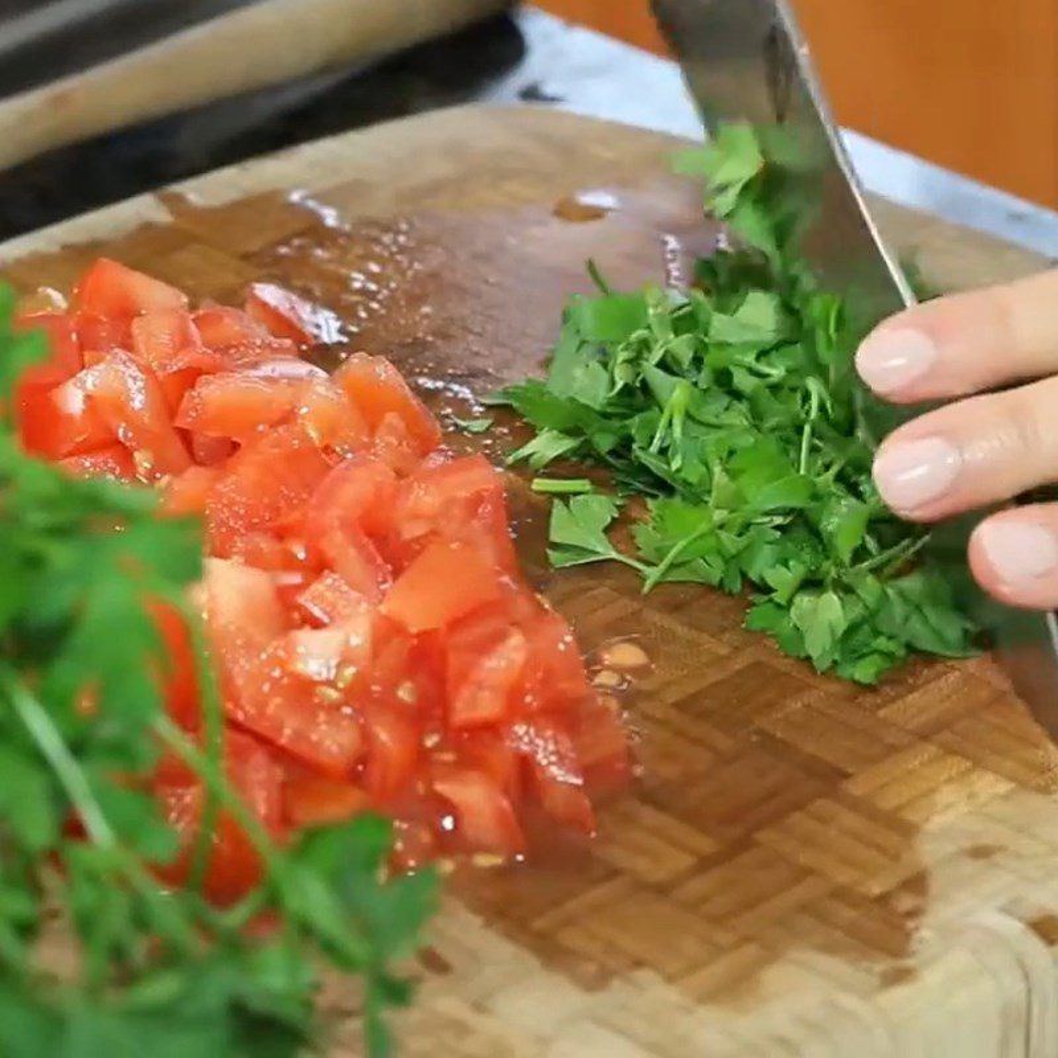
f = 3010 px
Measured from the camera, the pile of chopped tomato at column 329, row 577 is forty-six centimetres away.
